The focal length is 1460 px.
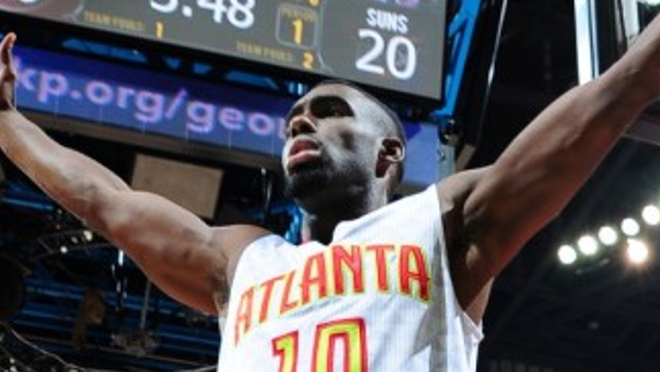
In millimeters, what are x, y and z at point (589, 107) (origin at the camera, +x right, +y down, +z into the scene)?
(459, -139, 2567)

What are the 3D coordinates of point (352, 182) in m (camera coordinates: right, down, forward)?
(0.04, -0.01, 2.84)

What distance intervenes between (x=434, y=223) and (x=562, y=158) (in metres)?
0.27

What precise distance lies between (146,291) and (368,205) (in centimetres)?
651

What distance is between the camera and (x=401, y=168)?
2984 mm

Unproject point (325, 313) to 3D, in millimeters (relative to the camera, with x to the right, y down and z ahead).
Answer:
(-7, 221, 2541)

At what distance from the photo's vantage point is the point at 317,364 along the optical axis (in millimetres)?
2482

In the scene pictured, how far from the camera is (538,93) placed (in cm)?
1294

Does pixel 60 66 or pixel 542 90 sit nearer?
pixel 60 66

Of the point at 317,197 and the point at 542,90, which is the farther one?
the point at 542,90

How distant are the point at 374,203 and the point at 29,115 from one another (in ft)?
14.9

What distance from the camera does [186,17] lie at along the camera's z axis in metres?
7.42

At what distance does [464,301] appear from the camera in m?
2.65

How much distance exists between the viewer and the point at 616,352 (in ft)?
55.9

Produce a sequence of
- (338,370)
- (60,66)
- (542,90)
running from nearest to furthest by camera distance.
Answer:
(338,370) < (60,66) < (542,90)

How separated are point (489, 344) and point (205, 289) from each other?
544 inches

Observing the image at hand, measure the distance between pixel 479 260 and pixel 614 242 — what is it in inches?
446

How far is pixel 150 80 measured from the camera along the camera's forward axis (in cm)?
748

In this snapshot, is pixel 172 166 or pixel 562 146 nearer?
pixel 562 146

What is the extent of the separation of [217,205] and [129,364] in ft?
9.12

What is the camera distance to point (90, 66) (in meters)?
7.38

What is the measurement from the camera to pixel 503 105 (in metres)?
13.2

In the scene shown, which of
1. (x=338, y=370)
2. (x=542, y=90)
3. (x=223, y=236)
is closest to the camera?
(x=338, y=370)
